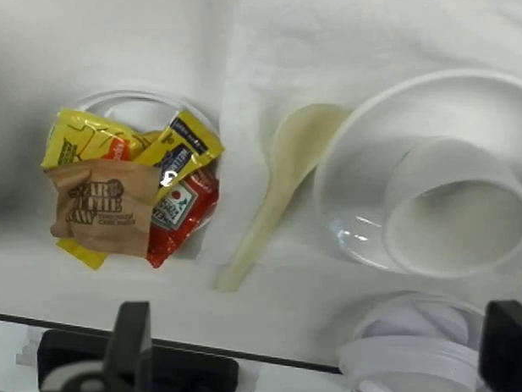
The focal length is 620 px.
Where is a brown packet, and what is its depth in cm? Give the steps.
Pixel: (107, 187)
Edge pixels: (94, 250), (105, 159)
Apparent size = √((105 - 94)² + (250 - 159)²) = 92 px
Real size ≈ 4.4 cm
Distance from the camera = focal length × real size / apparent size = 620 × 4.4 / 92 = 29.7 cm
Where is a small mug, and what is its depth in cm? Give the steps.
Pixel: (433, 215)
Edge pixels: (429, 276), (457, 139)
Apparent size = √((457 - 429)² + (276 - 139)²) = 140 px
Real size ≈ 6.4 cm
Distance from the camera = focal length × real size / apparent size = 620 × 6.4 / 140 = 28.3 cm
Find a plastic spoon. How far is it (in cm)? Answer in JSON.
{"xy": [310, 126], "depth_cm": 29.6}
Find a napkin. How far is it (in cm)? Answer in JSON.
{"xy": [336, 35], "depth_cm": 26.8}
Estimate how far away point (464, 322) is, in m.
0.371
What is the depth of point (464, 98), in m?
0.279
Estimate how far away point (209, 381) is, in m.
0.412
